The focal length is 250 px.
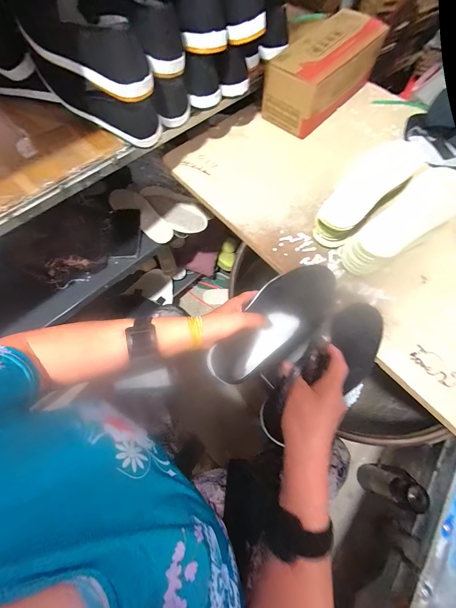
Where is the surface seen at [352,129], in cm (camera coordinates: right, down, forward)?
(31.0, -43.5, 63.3)

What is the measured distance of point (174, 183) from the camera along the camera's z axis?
30.31 inches

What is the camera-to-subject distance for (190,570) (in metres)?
0.189

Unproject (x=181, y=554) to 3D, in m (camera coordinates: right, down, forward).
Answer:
(-0.036, 0.192, 0.191)

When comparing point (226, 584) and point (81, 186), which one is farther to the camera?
point (81, 186)

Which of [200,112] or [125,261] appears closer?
[200,112]

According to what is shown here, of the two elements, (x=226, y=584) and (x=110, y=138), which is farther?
(x=110, y=138)

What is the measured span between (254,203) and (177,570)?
0.744 m

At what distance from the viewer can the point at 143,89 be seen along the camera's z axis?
403mm

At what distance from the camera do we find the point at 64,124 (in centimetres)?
52.1

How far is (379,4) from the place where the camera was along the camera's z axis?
27.54 inches

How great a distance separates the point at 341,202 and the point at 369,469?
87.8cm

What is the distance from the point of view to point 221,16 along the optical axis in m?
0.469

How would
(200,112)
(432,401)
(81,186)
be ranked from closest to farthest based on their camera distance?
1. (432,401)
2. (81,186)
3. (200,112)

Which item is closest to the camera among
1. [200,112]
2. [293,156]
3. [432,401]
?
[432,401]

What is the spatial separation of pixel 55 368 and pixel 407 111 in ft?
3.048

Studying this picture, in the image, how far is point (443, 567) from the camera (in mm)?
337

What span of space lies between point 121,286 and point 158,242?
0.385 m

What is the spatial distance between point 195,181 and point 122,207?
30.0 cm

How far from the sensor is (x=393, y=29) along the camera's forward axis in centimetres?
82.6

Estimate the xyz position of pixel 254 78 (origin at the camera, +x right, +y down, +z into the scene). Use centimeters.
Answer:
(6.3, -53.3, 60.2)

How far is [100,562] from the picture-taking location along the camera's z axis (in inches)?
6.38

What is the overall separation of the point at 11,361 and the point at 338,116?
0.827 m
